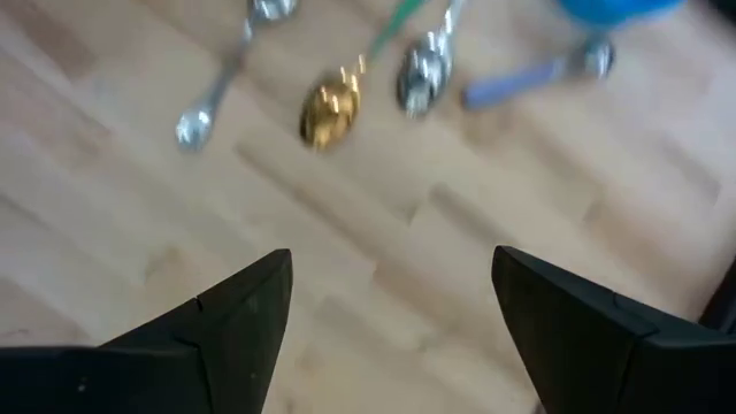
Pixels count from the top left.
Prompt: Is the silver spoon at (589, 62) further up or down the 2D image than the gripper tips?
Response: The silver spoon at (589, 62) is further up in the 2D image.

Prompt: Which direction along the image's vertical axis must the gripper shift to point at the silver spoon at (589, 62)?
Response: In the camera picture, the vertical way to aim at the silver spoon at (589, 62) is up.

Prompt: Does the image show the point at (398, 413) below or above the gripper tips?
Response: The point at (398, 413) appears below the gripper tips in the image.

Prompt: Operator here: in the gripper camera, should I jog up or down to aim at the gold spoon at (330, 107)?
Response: Seen from the hand camera, aiming at the gold spoon at (330, 107) calls for a shift up.

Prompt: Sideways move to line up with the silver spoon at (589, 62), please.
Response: Seen from the wrist camera, the silver spoon at (589, 62) is offset from the fingertips by 20.0 cm right.

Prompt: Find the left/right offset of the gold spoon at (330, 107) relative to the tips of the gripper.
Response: The left-right offset of the gold spoon at (330, 107) with respect to the end effector is 4.3 cm left.

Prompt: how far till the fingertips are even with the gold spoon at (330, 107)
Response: The remaining forward travel before the fingers are even with the gold spoon at (330, 107) is 23.6 cm.

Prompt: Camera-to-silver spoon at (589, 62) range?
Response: From the viewpoint of this photo, the silver spoon at (589, 62) is 35.0 cm away.

